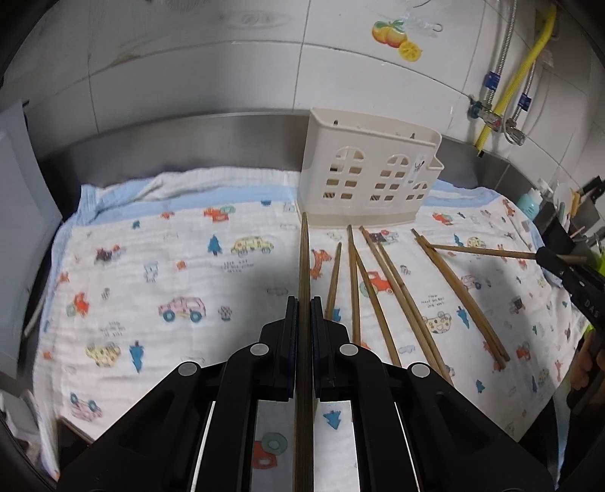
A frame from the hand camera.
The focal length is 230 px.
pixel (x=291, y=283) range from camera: 24.9 cm.
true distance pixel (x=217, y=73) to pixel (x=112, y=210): 26.3 cm.
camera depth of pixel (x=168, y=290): 21.8 cm.
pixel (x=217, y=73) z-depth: 24.4 cm.
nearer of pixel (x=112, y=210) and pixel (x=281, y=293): Pixel (x=281, y=293).
